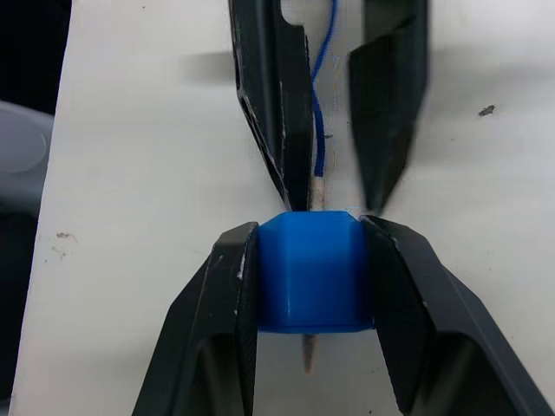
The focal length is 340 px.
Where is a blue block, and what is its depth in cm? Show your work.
Pixel: (315, 279)
Endpoints: (315, 211), (315, 333)
Apparent span = 333 − 211 = 122 px
Real span ≈ 3.0 cm
Distance = focal length × real span / apparent span = 340 × 3.0 / 122 = 8.4 cm
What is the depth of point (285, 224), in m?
0.087
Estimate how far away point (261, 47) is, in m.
0.086
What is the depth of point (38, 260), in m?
0.115
